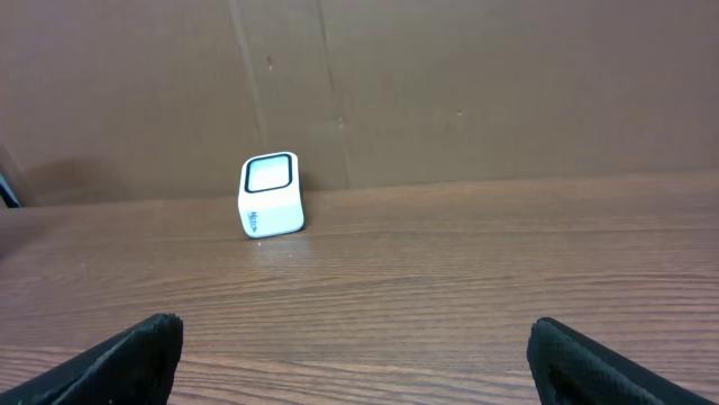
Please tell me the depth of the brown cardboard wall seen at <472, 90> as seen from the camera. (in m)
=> 0.558 m
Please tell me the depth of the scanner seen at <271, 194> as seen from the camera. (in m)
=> 0.515 m
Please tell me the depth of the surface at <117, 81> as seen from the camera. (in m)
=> 0.660 m
